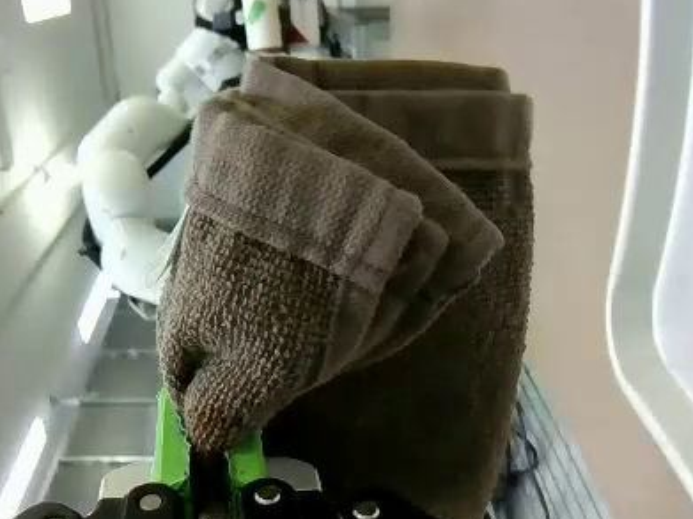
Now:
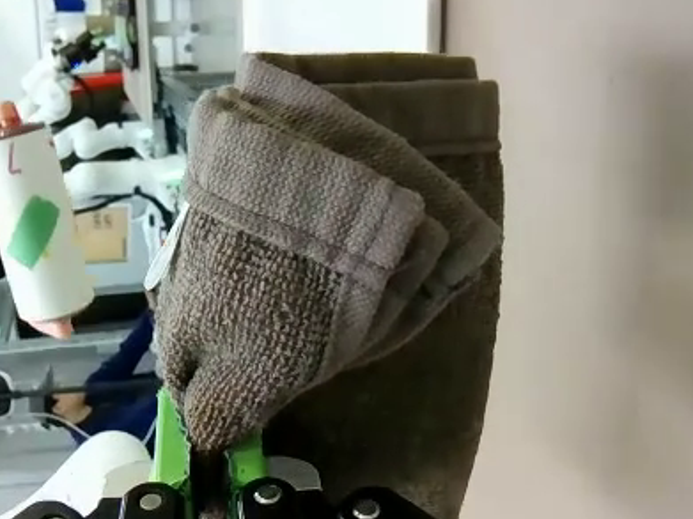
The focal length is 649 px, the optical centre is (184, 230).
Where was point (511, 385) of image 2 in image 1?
[543, 98]
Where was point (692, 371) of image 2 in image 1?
[609, 33]
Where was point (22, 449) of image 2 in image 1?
hidden
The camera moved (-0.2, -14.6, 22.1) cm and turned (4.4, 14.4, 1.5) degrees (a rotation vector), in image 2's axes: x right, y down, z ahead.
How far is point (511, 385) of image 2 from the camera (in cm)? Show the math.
Same point in image 1: (543, 98)
Lens distortion: too large to triangulate
Estimated depth ≈ 28.0 cm
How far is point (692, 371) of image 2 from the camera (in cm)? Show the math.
Same point in image 1: (609, 33)
Lens distortion: too large to triangulate
Estimated depth ≈ 16.5 cm
